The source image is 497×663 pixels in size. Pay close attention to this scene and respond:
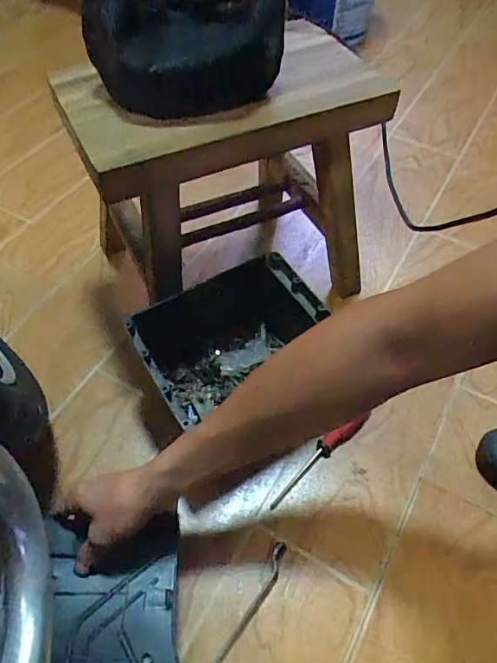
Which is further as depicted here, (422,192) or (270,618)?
(422,192)

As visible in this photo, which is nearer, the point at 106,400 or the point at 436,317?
the point at 436,317

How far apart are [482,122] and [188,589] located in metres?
1.258

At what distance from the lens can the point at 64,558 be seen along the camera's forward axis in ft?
1.641

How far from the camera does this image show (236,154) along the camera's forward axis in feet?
1.710

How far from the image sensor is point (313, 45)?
71.9 centimetres

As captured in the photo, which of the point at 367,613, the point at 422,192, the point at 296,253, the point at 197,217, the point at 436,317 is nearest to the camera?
the point at 436,317

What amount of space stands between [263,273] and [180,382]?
18.3 cm

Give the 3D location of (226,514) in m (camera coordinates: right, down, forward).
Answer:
(-0.027, 0.218, 0.583)

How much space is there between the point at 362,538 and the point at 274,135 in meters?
0.472

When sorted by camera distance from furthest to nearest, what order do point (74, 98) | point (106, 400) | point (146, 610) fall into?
point (106, 400), point (74, 98), point (146, 610)

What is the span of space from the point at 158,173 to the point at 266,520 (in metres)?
0.409

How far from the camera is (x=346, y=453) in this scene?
62.4 centimetres

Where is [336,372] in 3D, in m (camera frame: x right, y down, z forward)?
(0.069, 0.032, 0.383)

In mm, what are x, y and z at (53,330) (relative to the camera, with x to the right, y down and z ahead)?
(-294, -2, 735)

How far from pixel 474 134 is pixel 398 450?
3.020 feet

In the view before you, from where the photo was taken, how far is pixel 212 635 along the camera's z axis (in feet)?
1.684

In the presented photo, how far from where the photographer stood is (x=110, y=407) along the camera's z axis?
65.1cm

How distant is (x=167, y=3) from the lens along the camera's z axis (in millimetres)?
439

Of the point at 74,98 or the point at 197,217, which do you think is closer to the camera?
the point at 74,98

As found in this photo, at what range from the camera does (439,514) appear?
0.595m

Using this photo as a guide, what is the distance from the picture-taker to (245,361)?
2.165 ft

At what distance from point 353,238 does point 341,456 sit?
1.078ft
